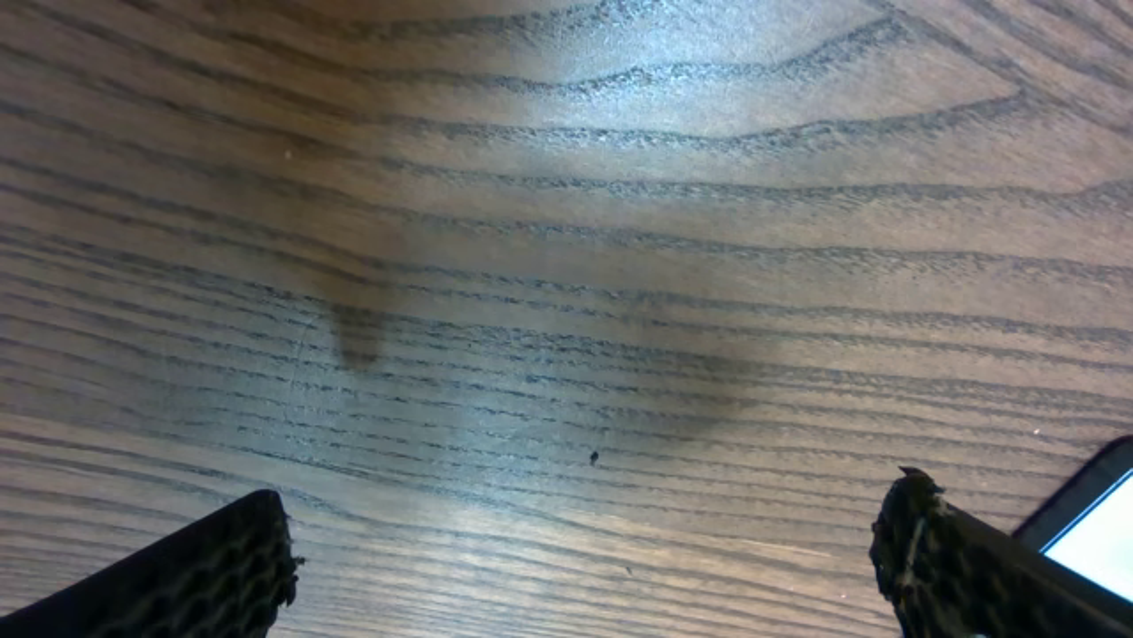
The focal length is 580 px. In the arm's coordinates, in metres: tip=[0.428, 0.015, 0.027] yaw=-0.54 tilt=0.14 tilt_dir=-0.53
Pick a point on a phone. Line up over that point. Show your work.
Phone: pixel (1080, 529)
Spot straight below the gripper: (542, 407)
Error right in the image ≈ 0.150 m
Error up in the image ≈ -0.049 m
Image right, in the arm's axes = (cos(yaw), sin(yaw)) = (cos(-0.54), sin(-0.54)) = (0.858, -0.514)
Image up, in the arm's axes = (-sin(yaw), cos(yaw)) = (0.514, 0.858)
Move = error right × image right + error up × image up = 0.150 × (0.858, -0.514) + (-0.049) × (0.514, 0.858) = (0.104, -0.119) m
Goal = tip + move = (0.428, 0.015) + (0.104, -0.119) = (0.532, -0.104) m
Length of the move = √(0.104² + (-0.119)²) = 0.158 m
Lined up to begin with (within 0.02 m)? 0.158 ≥ 0.02, so no
